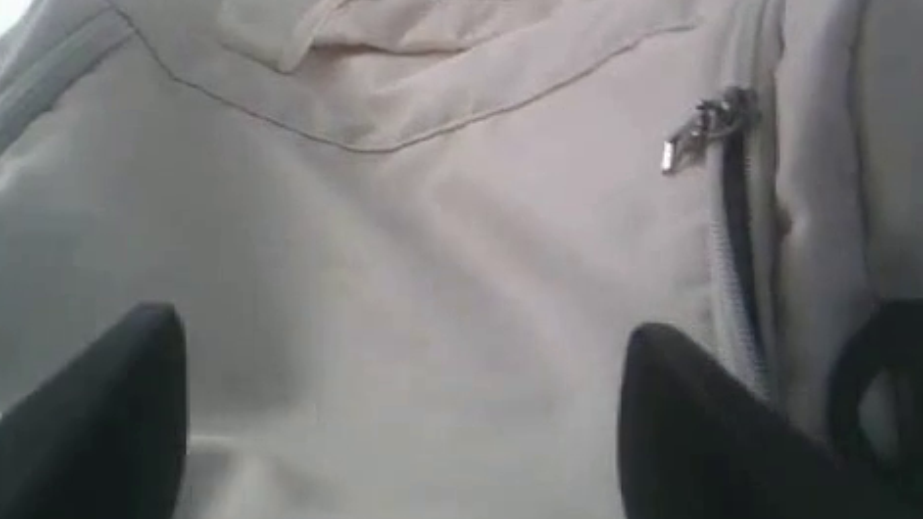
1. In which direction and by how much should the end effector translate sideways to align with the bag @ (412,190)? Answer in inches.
right: 0.2
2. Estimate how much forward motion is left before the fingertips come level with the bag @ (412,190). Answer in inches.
9.8
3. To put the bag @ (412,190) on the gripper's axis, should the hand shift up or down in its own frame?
down
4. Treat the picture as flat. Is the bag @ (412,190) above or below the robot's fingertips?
above
